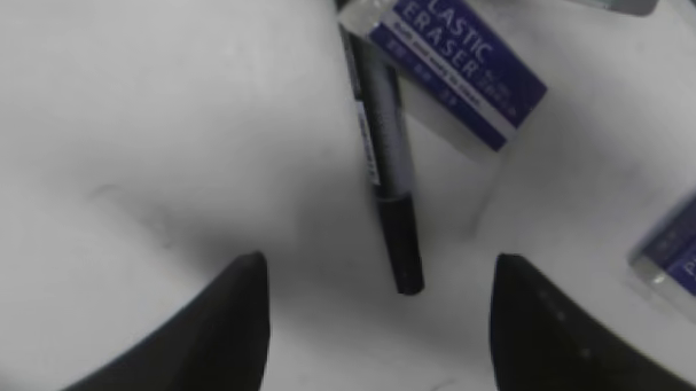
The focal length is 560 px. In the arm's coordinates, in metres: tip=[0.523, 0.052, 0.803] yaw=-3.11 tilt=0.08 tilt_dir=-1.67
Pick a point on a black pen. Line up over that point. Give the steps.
Black pen: at (370, 108)
Going straight down, the gripper lands at: (377, 246)
Error right in the picture ~ -0.003 m
Error up in the picture ~ 0.038 m
Picture right, in the arm's axes = (cos(yaw), sin(yaw)) = (cos(-3.11), sin(-3.11)) = (-1.000, -0.032)
Picture up, in the arm's axes = (-sin(yaw), cos(yaw)) = (0.032, -1.000)
Move = error right * picture right + error up * picture up = -0.003 * (-1.000, -0.032) + 0.038 * (0.032, -1.000) = (0.004, -0.038) m
Goal = tip + move = (0.523, 0.052) + (0.004, -0.038) = (0.527, 0.014) m
Distance to move = sqrt(0.004**2 + (-0.038)**2) = 0.038 m
Lined up before the move (within 0.02 m)? 0.038 >= 0.02, so no
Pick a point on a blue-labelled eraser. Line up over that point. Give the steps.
Blue-labelled eraser: at (461, 64)
Going straight down, the gripper lands at: (377, 246)
Error right in the picture ~ 0.018 m
Error up in the picture ~ 0.049 m
Picture right, in the arm's axes = (cos(yaw), sin(yaw)) = (cos(-3.11), sin(-3.11)) = (-1.000, -0.032)
Picture up, in the arm's axes = (-sin(yaw), cos(yaw)) = (0.032, -1.000)
Move = error right * picture right + error up * picture up = 0.018 * (-1.000, -0.032) + 0.049 * (0.032, -1.000) = (-0.016, -0.050) m
Goal = tip + move = (0.523, 0.052) + (-0.016, -0.050) = (0.507, 0.002) m
Distance to move = sqrt((-0.016)**2 + (-0.050)**2) = 0.052 m
Lined up before the move (within 0.02 m)? 0.052 >= 0.02, so no
